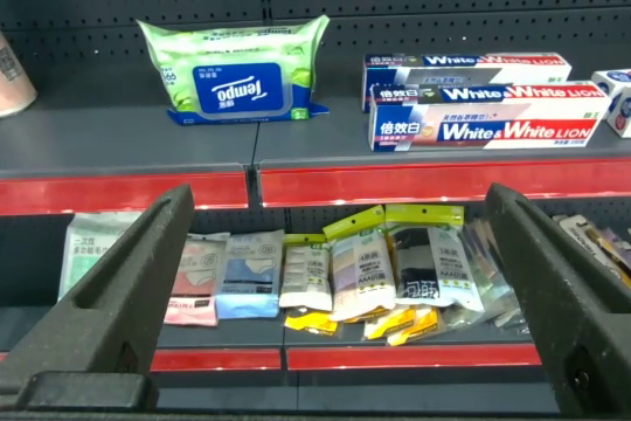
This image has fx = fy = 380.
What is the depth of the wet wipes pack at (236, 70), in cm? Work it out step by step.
Real size ≈ 16.3 cm
Opposite edges: (161, 73), (314, 68)
Size in the image = √((314 - 161)² + (73 - 68)²) = 153 px
Distance = focal length · real size / size in the image = 380 · 16.3 / 153 = 40.5 cm
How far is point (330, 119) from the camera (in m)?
0.448
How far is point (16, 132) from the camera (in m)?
0.458
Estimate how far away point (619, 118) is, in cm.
40.8
